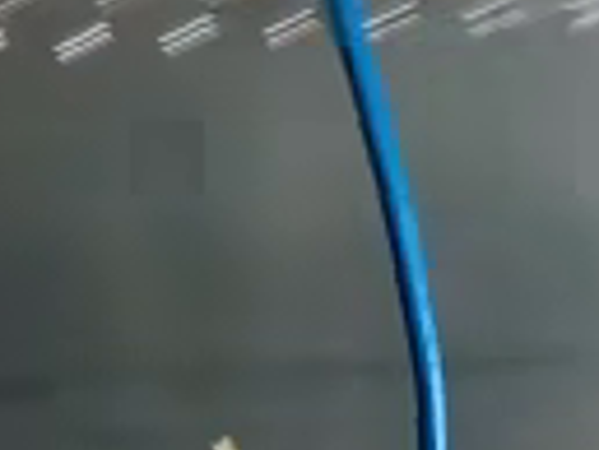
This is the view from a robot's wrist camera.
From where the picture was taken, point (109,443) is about 28.9cm away.
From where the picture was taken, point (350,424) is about 28.1cm away.
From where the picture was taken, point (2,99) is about 28.3cm away.
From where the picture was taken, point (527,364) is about 27.4cm away.
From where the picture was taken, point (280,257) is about 27.8cm away.
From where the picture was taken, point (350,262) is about 27.7cm away.
